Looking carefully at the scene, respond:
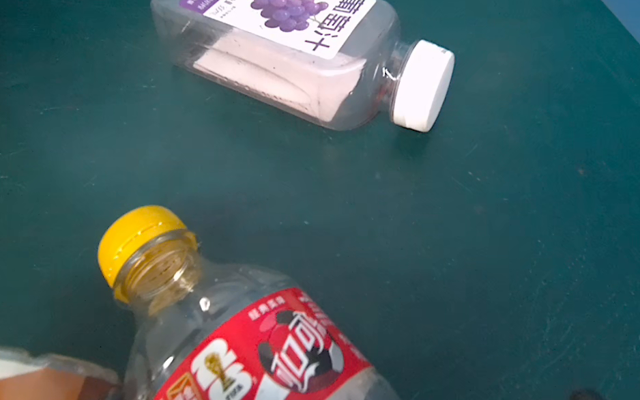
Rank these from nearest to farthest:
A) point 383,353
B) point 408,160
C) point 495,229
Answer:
1. point 383,353
2. point 495,229
3. point 408,160

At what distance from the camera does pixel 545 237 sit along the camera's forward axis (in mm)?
206

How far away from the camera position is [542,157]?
0.756 ft

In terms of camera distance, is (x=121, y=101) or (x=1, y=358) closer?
(x=1, y=358)

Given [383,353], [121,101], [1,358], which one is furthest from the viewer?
[121,101]

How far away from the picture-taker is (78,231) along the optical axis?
0.689 feet

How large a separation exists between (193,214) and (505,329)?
0.141 metres

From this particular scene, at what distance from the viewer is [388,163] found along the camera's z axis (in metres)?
0.230

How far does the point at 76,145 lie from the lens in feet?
0.779

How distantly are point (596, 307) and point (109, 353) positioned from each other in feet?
0.634

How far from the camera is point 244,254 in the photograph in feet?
0.669

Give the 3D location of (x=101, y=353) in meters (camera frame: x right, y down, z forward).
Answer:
(-0.082, 0.053, 0.183)

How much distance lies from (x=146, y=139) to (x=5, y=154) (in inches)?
2.66

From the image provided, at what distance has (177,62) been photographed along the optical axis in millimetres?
261

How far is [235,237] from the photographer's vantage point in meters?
0.208

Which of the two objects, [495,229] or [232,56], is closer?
[495,229]

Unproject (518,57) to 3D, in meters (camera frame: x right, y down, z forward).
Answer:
(0.122, -0.083, 0.272)

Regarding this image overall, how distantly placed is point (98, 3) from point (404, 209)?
24.3cm

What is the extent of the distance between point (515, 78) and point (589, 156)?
61 mm

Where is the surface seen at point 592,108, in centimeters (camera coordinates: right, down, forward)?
(15.3, -4.9, 24.8)

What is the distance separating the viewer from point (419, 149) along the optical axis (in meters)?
0.235

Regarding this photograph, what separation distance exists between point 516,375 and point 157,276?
0.134m

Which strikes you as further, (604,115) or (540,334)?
(604,115)
